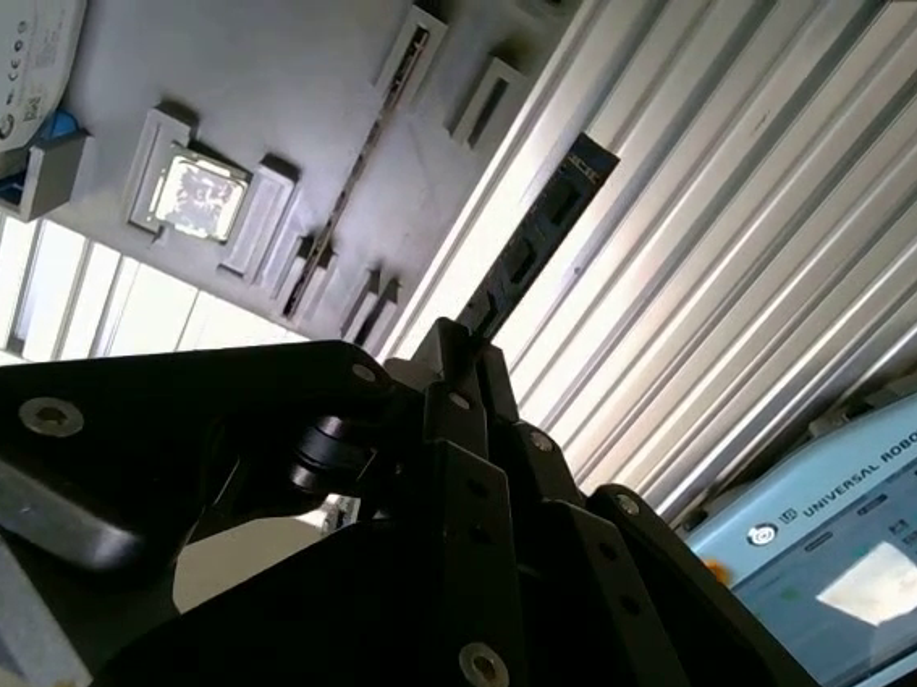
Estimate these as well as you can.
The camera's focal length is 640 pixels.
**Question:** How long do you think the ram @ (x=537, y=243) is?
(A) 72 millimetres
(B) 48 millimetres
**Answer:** B

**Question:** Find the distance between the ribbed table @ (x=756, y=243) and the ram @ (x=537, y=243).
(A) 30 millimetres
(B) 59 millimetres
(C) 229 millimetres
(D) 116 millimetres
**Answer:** C

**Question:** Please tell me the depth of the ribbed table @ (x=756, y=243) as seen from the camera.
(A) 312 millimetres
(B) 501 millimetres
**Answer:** A

